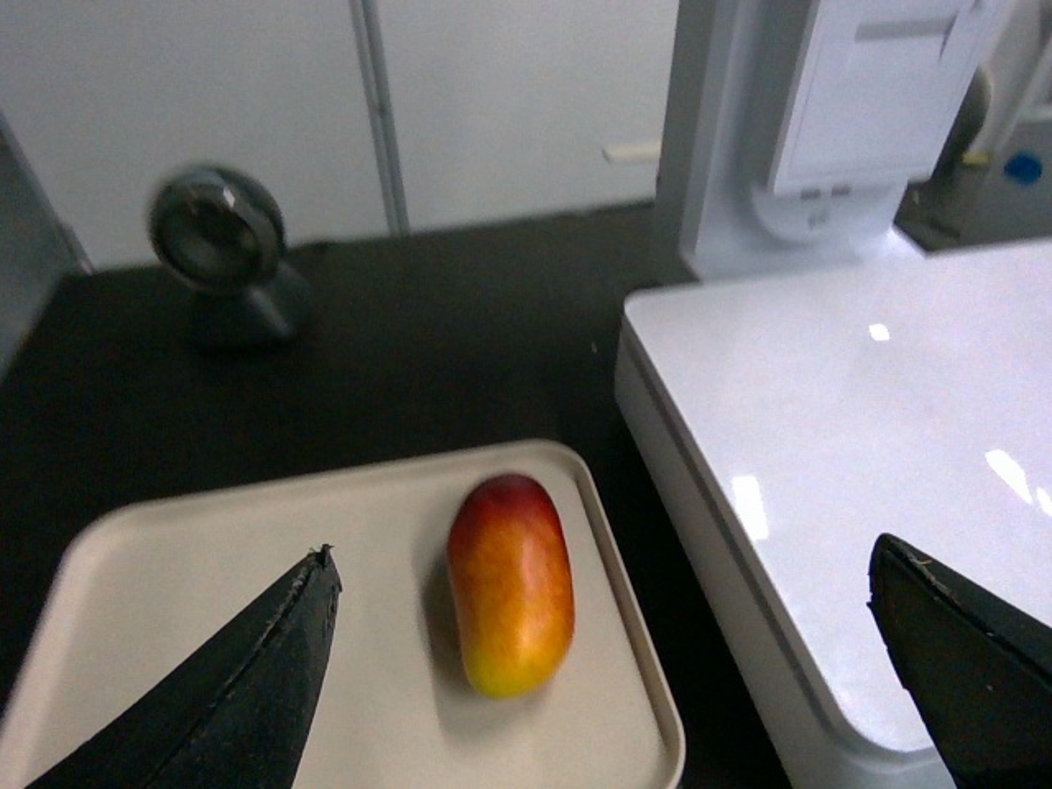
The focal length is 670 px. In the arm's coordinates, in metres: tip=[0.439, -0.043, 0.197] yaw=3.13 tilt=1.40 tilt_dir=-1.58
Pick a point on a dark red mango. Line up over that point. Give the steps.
Dark red mango: pixel (512, 584)
Spot straight below the gripper: below the picture
Offset right in the picture ~ -0.021 m
Offset up in the picture ~ 0.119 m
Picture right, in the arm's axes = (cos(yaw), sin(yaw)) = (cos(3.13), sin(3.13)) = (-1.000, 0.012)
Picture up, in the arm's axes = (-sin(yaw), cos(yaw)) = (-0.012, -1.000)
Move = offset right * picture right + offset up * picture up = -0.021 * (-1.000, 0.012) + 0.119 * (-0.012, -1.000) = (0.020, -0.119) m
New position = tip + move = (0.439, -0.043) + (0.020, -0.119) = (0.459, -0.162) m
Length of the move = sqrt(0.020**2 + (-0.119)**2) = 0.121 m
Lined up to begin with (within 0.02 m)? 0.121 >= 0.02, so no
